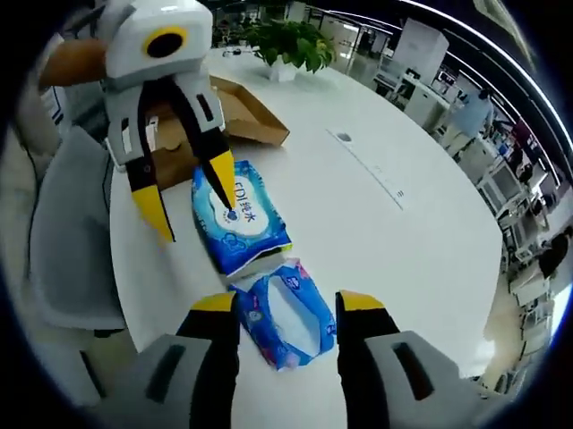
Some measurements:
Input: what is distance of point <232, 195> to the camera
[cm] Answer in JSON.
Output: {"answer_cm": 15.4}
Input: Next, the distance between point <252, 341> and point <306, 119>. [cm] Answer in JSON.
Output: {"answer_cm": 53.8}
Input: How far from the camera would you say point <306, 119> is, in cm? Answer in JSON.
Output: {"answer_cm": 49.7}
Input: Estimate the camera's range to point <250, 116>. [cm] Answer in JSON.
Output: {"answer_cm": 43.4}
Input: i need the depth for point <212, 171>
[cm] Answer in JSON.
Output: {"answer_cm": 14.0}
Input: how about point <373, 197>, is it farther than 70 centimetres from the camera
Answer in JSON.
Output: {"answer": false}
